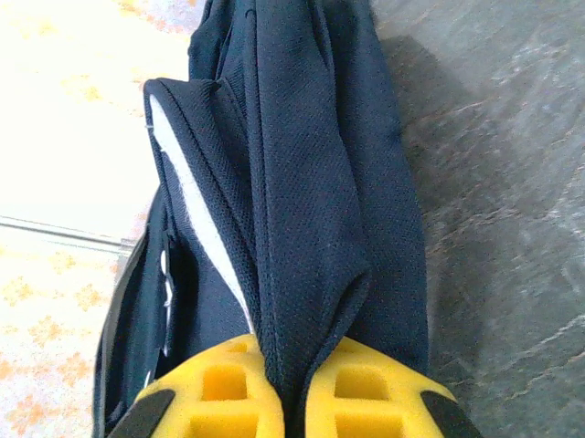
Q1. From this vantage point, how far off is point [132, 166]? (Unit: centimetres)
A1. About 59.2 cm.

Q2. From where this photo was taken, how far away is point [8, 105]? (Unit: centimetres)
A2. About 45.8 cm.

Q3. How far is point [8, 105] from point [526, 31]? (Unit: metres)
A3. About 0.565 m.

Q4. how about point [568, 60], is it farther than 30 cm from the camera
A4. No.

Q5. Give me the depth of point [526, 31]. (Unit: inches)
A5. About 7.2 in.

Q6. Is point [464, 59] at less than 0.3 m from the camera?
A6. Yes.

